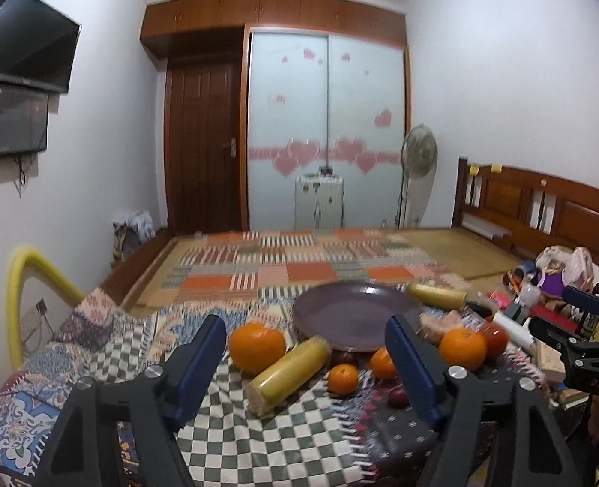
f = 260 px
**Question:** From the camera, how far is the surface at (447,243)? I need it in feet. Format: JSON
**Answer:** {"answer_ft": 4.4}

**Question:** Find a red tomato. Give the pixel, then the depth in feet. Format: JSON
**Answer:** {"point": [497, 339], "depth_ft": 0.8}

**Question:** Tell me the distance between the camera and the purple plate. I need it in feet. Format: JSON
**Answer:** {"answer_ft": 1.3}

